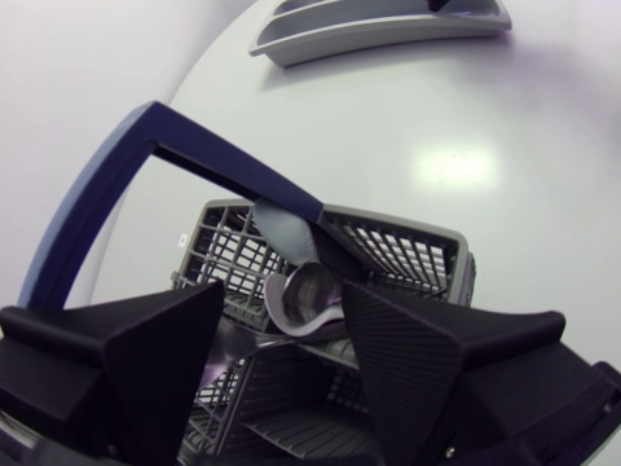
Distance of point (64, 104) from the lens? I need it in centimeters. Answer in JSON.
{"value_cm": 38.3}
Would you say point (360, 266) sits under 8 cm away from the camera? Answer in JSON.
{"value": false}
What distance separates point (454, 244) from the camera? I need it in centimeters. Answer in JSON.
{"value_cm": 10.3}
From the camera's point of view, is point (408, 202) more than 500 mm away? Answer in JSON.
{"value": false}
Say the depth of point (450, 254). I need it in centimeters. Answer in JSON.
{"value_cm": 11.1}
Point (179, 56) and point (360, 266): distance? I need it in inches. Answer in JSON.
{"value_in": 28.2}
